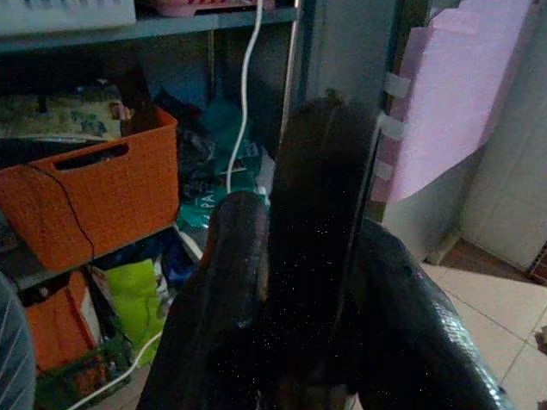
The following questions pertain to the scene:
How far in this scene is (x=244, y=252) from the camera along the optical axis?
0.068 metres

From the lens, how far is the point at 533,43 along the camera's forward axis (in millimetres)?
971

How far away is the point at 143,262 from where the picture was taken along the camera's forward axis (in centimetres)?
75.5

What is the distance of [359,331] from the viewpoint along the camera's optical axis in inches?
2.59

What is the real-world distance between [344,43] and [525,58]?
66.0 cm

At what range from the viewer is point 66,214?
55.0cm

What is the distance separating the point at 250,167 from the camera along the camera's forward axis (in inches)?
33.42

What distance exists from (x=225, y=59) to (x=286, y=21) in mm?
284

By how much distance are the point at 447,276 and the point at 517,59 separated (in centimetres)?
70.5

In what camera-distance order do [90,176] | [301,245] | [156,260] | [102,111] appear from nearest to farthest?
[301,245] < [90,176] < [102,111] < [156,260]

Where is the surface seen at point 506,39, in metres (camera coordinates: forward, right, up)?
(0.810, 0.539, 0.385)

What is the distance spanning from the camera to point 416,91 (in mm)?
633

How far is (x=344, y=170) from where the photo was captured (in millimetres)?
56

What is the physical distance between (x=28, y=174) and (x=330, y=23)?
0.594 m

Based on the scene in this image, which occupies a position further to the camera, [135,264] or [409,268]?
[135,264]

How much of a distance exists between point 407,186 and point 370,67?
0.268m

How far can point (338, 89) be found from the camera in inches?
29.32

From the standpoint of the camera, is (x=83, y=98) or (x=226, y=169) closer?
(x=83, y=98)

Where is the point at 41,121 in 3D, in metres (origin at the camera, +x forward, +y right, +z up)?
(0.588, -0.385, 0.138)

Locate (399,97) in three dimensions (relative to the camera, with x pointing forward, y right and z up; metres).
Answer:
(0.651, 0.234, 0.199)

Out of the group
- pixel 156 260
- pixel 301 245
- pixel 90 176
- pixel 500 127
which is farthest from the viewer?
pixel 500 127

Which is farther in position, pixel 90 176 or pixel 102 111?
pixel 102 111

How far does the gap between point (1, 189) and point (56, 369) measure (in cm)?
41.1
